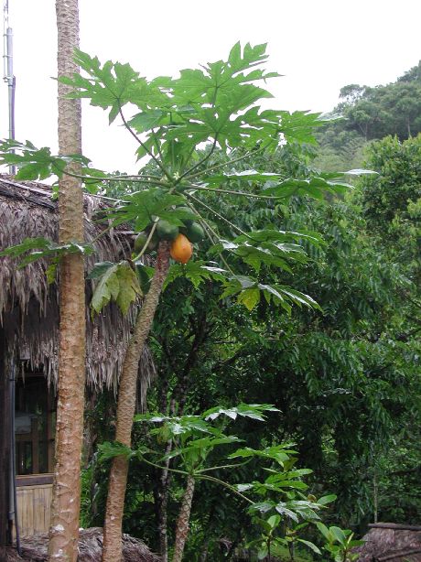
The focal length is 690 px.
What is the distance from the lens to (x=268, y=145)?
2.31m

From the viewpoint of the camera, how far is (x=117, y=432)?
2.03 metres

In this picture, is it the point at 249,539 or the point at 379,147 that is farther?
the point at 379,147

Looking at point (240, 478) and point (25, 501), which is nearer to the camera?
point (240, 478)

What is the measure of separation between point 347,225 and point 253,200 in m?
0.86

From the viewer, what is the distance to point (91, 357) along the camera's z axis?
445cm

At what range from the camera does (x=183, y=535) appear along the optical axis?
2.42 meters

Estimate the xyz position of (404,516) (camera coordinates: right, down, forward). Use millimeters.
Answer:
(1968, 2396, 7043)

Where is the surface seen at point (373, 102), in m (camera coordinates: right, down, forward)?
(6.17, -6.72, 26.17)

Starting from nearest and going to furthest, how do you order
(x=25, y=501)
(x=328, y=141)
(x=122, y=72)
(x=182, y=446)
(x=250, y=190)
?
1. (x=122, y=72)
2. (x=182, y=446)
3. (x=250, y=190)
4. (x=25, y=501)
5. (x=328, y=141)

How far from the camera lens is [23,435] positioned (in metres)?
6.48

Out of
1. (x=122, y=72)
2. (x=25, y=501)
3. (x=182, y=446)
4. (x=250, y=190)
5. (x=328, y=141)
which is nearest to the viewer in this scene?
(x=122, y=72)

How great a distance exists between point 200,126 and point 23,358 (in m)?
3.70

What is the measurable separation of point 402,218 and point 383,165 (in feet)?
1.91

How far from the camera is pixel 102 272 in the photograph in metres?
2.11

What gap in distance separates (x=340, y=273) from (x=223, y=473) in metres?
1.78

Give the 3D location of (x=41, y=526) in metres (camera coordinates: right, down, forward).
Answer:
(-1.50, 2.19, 6.17)

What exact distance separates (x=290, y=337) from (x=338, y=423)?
38.5 inches

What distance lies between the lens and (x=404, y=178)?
6805 millimetres

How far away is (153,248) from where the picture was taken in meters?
2.13

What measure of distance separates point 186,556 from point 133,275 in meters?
4.47

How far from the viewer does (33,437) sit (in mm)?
6516

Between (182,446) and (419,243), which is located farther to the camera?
(419,243)
